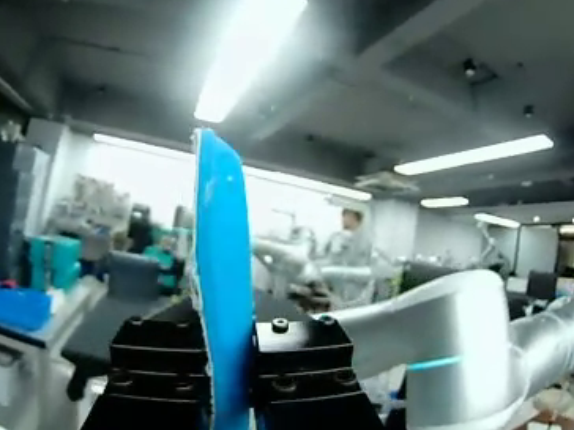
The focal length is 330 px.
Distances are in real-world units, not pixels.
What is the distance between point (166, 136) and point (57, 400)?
4.41 m

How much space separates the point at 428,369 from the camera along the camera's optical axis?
0.934 ft

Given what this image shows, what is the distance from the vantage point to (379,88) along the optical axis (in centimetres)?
331.2

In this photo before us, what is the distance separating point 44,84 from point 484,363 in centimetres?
540.0

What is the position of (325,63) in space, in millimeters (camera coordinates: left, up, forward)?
(-389, 1355, 2807)

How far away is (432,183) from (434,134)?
6.334 ft

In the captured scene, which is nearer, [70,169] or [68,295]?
[68,295]

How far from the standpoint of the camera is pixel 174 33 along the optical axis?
9.025 feet

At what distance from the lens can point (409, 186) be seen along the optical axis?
18.647 ft

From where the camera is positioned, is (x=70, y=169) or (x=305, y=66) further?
(x=70, y=169)

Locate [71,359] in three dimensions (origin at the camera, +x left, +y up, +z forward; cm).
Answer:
(75.7, -57.4, 96.4)

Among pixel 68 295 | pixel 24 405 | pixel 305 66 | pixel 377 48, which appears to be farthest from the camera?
pixel 305 66

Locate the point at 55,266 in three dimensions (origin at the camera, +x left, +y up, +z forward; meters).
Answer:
(1.384, -0.368, 1.672)

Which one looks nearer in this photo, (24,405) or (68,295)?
(24,405)

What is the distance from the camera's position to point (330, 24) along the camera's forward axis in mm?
2390

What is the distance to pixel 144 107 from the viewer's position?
15.595 ft

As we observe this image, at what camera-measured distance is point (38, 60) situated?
329.1 centimetres

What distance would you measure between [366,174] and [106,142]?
179.43 inches

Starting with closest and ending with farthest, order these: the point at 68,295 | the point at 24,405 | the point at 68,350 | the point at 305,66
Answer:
the point at 68,350, the point at 24,405, the point at 68,295, the point at 305,66

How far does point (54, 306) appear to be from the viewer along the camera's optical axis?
1383mm

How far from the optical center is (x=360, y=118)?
162.24 inches

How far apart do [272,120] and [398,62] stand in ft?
5.92

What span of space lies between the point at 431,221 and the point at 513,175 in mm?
1946
